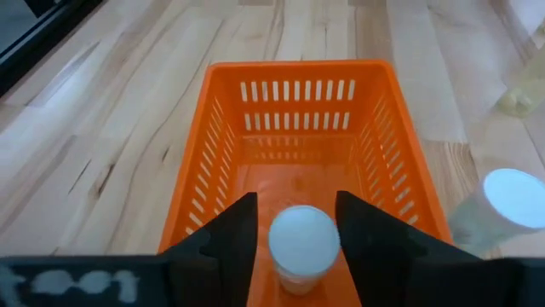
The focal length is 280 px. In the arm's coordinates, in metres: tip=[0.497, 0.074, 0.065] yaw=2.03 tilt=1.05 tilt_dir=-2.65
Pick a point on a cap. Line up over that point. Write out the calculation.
Cap: pixel (281, 234)
Going straight down, the gripper lands at: (298, 257)
Offset right in the image ≈ -0.007 m
Offset up in the image ≈ -0.020 m, after correcting for the viewing angle (in raw pixels, the point is above the landing spot)
Image right, in the arm's axes = (cos(yaw), sin(yaw)) = (cos(2.03), sin(2.03)) = (-0.443, 0.896)
Image up, in the arm's axes = (-sin(yaw), cos(yaw)) = (-0.896, -0.443)
Move = offset right × image right + offset up × image up = -0.007 × (-0.443, 0.896) + (-0.020) × (-0.896, -0.443) = (0.021, 0.003) m
Goal = tip + move = (0.497, 0.074) + (0.021, 0.003) = (0.518, 0.077) m
Distance to move = √(0.021² + 0.003²) = 0.021 m
Lined up before moving (within 0.02 m)? 0.021 ≥ 0.02, so no
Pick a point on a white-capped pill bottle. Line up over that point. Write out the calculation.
White-capped pill bottle: pixel (300, 243)
Going straight down, the gripper lands at: (298, 257)
Offset right in the image ≈ -0.001 m
Offset up in the image ≈ -0.022 m, after correcting for the viewing angle (in raw pixels, the point is above the landing spot)
Image right, in the arm's axes = (cos(yaw), sin(yaw)) = (cos(2.03), sin(2.03)) = (-0.443, 0.896)
Image up, in the arm's axes = (-sin(yaw), cos(yaw)) = (-0.896, -0.443)
Move = offset right × image right + offset up × image up = -0.001 × (-0.443, 0.896) + (-0.022) × (-0.896, -0.443) = (0.020, 0.009) m
Goal = tip + move = (0.497, 0.074) + (0.020, 0.009) = (0.517, 0.083) m
Distance to move = √(0.020² + 0.009²) = 0.022 m
Lined up before moving (within 0.02 m)? 0.022 ≥ 0.02, so no
